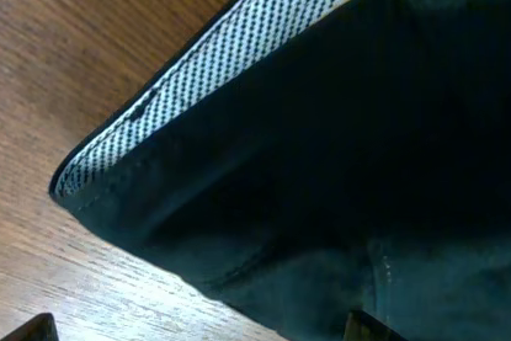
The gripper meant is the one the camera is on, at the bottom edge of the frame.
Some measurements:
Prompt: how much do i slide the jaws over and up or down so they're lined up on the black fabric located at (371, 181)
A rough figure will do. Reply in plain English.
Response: It needs 2 inches to the right and 1 inch up.

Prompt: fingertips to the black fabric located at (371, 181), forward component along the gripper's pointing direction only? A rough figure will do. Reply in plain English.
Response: 2 inches or so.

